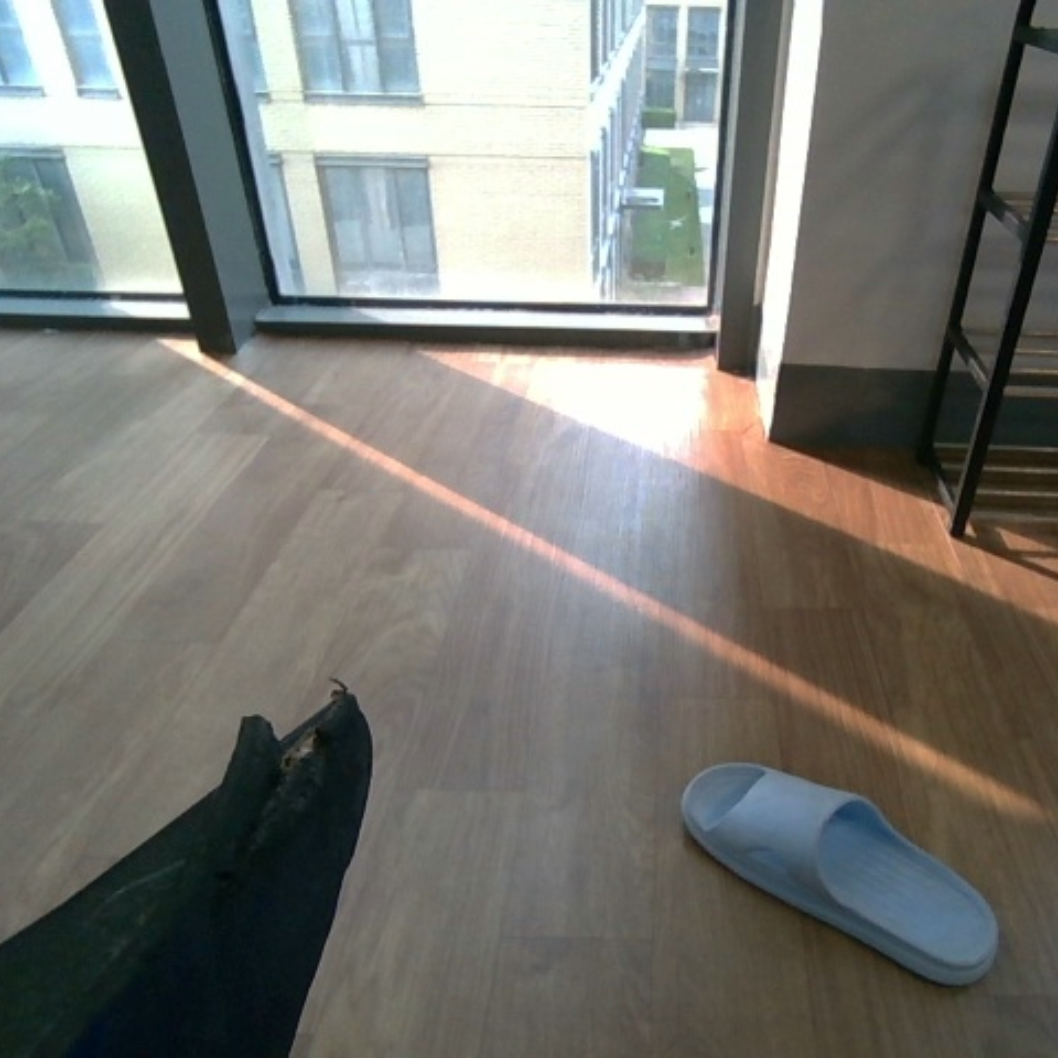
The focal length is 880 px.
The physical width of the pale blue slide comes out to 8.8 centimetres.
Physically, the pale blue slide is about 23.4 centimetres in length.
